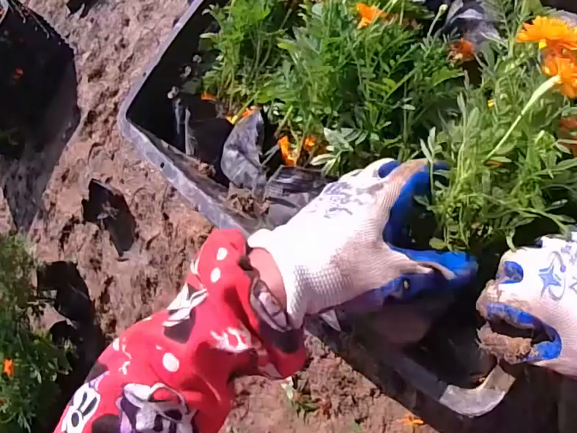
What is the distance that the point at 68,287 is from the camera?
2.695 ft

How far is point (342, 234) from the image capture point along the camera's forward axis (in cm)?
23.6

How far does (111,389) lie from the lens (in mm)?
223

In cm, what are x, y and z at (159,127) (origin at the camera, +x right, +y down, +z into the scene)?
(-15.7, -10.3, 51.1)

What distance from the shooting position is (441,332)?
303 millimetres

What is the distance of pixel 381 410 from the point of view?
552 mm

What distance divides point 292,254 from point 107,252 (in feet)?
2.32

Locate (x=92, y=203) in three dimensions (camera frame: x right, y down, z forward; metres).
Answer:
(-0.373, -0.029, 0.786)

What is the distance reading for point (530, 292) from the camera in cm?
20.7

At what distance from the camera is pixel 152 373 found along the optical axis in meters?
0.23

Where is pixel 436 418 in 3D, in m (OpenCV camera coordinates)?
(0.180, 0.261, 0.513)

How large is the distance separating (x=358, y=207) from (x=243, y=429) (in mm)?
528

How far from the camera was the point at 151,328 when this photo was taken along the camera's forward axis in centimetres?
24.3

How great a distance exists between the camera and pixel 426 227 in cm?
26.3
